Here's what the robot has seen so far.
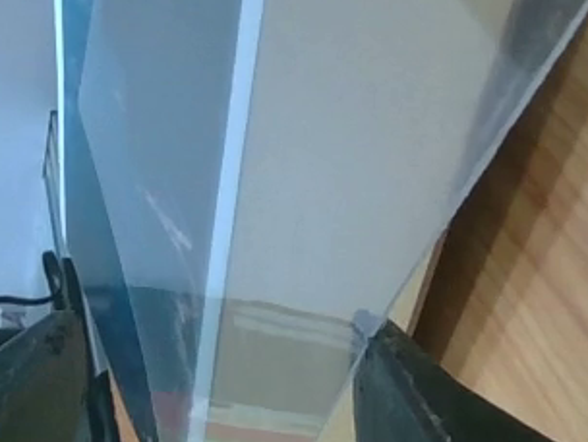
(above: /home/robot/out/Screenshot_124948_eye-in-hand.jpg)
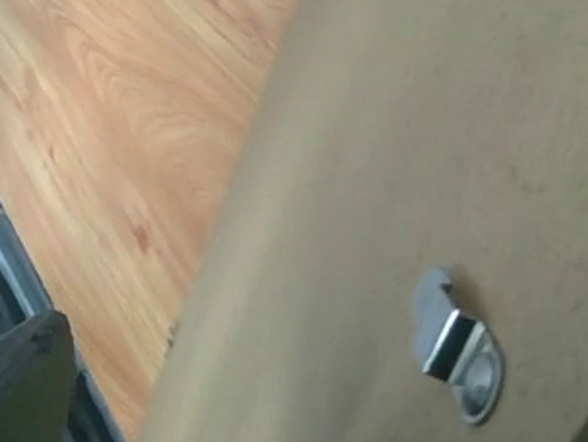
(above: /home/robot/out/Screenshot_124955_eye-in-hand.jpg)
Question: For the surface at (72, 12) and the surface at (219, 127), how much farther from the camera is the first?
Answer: From the viewpoint, the surface at (72, 12) is farther than the surface at (219, 127) by approximately 11.9cm.

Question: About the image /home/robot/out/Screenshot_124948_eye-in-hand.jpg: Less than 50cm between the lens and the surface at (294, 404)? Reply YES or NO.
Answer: YES

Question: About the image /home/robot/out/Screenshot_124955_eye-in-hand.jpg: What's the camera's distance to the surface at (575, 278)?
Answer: The scene depth at the surface at (575, 278) is 8.1cm.

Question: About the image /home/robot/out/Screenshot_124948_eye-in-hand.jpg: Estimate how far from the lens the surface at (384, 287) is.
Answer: From where the picture was taken, the surface at (384, 287) is about 21.6cm away.

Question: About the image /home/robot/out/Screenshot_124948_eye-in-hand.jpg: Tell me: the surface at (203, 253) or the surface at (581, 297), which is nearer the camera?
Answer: Between the surface at (203, 253) and the surface at (581, 297), the one that comes first in depth is the surface at (581, 297).

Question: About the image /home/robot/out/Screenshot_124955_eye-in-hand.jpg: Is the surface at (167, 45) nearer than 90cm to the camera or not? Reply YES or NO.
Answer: YES

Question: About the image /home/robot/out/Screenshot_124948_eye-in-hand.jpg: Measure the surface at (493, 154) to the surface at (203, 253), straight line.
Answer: The segment joining the surface at (493, 154) and the surface at (203, 253) has a length of 15.2cm.

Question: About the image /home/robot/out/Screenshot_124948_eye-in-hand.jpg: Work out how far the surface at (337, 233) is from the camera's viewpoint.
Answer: The estimated depth of the surface at (337, 233) from the camera is 23.2cm.

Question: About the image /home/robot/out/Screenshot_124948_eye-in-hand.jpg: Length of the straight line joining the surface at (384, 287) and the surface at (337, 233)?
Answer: The actual distance between the surface at (384, 287) and the surface at (337, 233) is close to 2.4cm.

